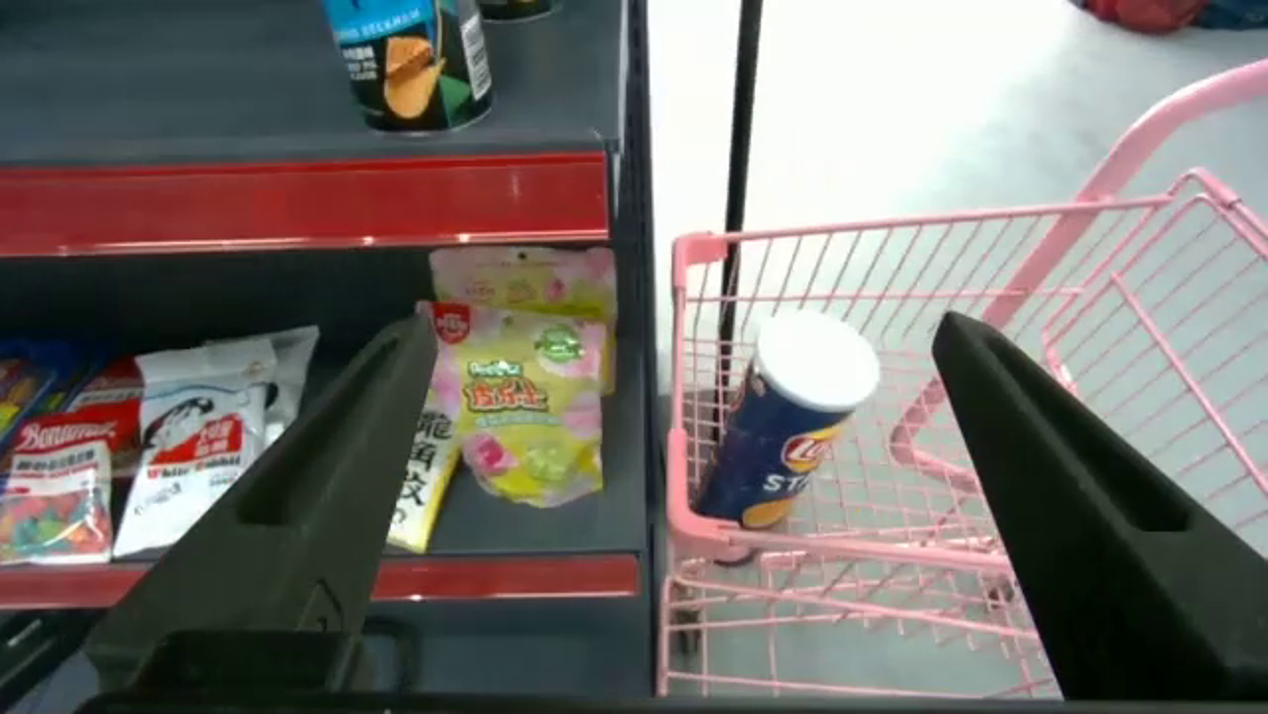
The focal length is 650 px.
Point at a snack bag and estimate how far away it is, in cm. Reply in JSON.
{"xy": [518, 375], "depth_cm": 55.9}
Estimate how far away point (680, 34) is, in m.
2.457
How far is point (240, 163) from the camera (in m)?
0.299
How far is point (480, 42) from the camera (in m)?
0.302
